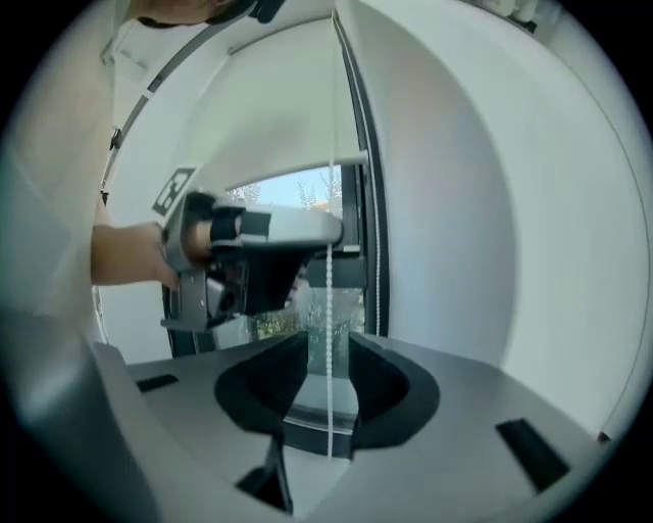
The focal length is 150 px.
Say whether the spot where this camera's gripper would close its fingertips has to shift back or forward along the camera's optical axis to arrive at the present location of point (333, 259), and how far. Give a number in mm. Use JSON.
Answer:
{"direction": "forward", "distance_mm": 214}

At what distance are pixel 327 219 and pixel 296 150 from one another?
0.249 metres

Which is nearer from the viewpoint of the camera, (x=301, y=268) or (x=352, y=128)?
(x=301, y=268)

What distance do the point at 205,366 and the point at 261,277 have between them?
10.1cm

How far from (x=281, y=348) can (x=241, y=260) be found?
89 millimetres

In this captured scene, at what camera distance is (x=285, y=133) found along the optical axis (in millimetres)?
275

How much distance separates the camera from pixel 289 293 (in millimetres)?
150

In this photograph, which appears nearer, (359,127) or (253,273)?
(253,273)

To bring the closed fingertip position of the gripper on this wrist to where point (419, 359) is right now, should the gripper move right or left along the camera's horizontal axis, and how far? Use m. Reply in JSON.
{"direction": "right", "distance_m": 0.047}

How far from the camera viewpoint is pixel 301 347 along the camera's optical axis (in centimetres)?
9.1

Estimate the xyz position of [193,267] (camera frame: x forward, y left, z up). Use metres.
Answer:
(0.103, 0.111, -0.007)

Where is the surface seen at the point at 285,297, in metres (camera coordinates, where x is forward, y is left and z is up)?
(0.151, 0.043, -0.039)

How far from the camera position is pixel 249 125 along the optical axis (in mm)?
299

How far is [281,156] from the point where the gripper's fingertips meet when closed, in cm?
31.9

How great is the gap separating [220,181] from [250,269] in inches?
12.14

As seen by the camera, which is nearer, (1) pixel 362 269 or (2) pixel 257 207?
(2) pixel 257 207

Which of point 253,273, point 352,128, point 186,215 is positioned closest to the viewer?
point 186,215

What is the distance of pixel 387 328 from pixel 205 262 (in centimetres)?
27.5

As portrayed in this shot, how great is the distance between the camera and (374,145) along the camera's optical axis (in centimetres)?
25.5

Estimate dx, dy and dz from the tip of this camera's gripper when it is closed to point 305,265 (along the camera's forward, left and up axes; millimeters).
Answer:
(36, 14, 47)

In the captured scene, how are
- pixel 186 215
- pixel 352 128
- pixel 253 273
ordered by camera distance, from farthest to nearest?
pixel 352 128
pixel 253 273
pixel 186 215

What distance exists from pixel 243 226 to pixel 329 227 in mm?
62

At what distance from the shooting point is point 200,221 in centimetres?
10.4

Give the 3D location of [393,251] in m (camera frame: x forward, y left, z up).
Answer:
(0.236, -0.105, 0.012)

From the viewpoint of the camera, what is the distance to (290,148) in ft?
0.881

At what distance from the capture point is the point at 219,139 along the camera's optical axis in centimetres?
31.4

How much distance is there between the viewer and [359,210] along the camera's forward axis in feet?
0.985
